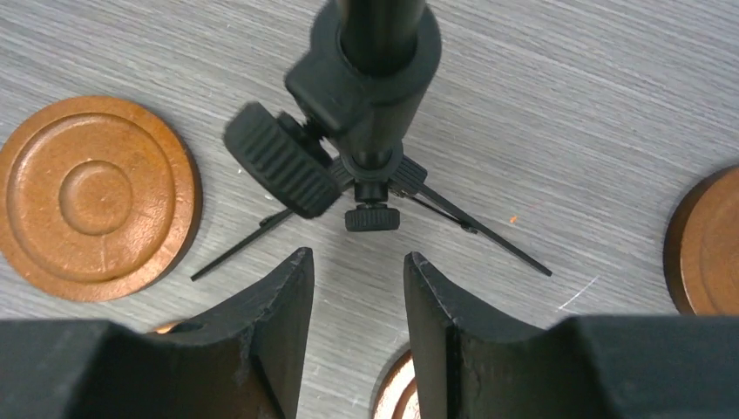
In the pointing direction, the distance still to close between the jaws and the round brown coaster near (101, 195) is 5.6 cm.
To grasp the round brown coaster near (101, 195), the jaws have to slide left.
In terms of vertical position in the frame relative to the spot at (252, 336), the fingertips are further up.
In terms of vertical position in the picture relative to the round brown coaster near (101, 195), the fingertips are further down.
